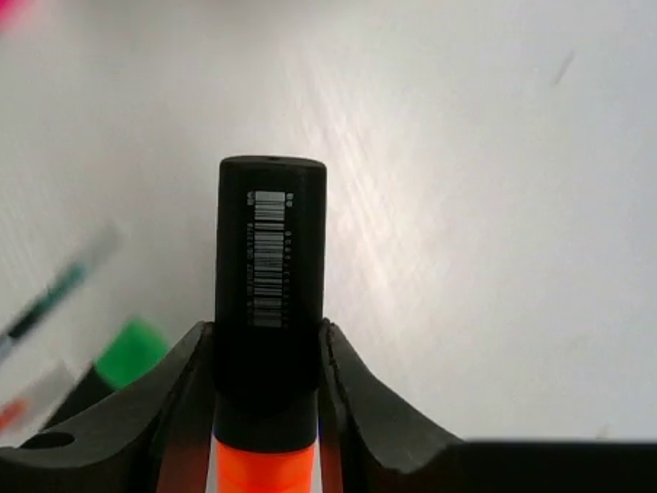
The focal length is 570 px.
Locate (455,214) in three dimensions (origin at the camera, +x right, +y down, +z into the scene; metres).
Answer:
(0.070, -0.017, 0.322)

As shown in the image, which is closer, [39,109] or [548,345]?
[39,109]

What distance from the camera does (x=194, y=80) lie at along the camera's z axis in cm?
31.1

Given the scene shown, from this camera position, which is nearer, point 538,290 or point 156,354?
point 156,354

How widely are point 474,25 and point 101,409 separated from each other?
301 millimetres

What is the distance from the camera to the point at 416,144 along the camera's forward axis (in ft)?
1.050

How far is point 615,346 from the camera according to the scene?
1.078ft

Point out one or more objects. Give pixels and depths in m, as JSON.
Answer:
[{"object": "orange highlighter", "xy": [271, 294], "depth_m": 0.130}]

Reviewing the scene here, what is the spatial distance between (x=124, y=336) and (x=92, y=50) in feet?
0.514

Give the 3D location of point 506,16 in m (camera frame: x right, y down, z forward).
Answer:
(0.097, -0.126, 0.324)

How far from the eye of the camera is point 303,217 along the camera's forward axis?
0.420 feet

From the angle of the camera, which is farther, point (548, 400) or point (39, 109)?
point (548, 400)

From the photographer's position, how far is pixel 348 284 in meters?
0.317

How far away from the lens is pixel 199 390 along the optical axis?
97mm

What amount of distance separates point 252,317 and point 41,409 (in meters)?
0.233

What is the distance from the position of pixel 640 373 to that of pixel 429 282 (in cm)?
13.2

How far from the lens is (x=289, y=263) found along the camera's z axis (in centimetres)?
13.0

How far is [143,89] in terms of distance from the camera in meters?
0.309
